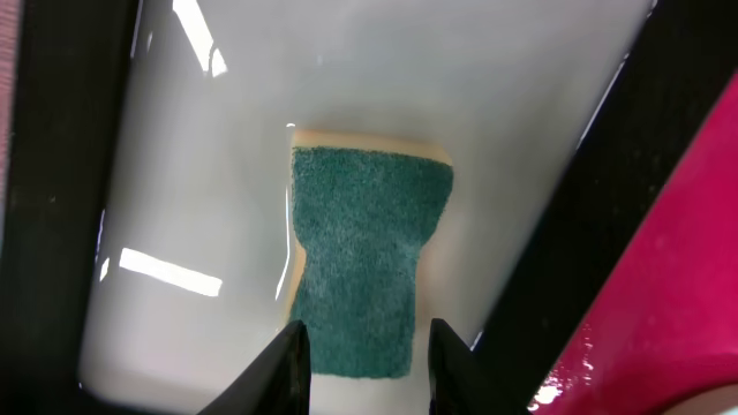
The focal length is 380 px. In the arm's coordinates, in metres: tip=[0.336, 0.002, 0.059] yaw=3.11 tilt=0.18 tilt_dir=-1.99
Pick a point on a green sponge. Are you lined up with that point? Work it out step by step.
Green sponge: at (370, 195)
Spot straight below the gripper: (359, 269)
Gap right in the image ≈ 0.003 m
Gap up in the image ≈ 0.028 m
Image right, in the arm's axes = (cos(yaw), sin(yaw)) = (cos(3.11), sin(3.11)) = (-1.000, 0.032)
Image up, in the arm's axes = (-sin(yaw), cos(yaw)) = (-0.032, -1.000)
Move = gap right × image right + gap up × image up = 0.003 × (-1.000, 0.032) + 0.028 × (-0.032, -1.000) = (-0.004, -0.028) m
Goal = tip + move = (0.336, 0.002) + (-0.004, -0.028) = (0.332, -0.026) m
Length of the move = √((-0.004)² + (-0.028)²) = 0.028 m
Lined up (within 0.02 m)? 0.028 ≥ 0.02, so no
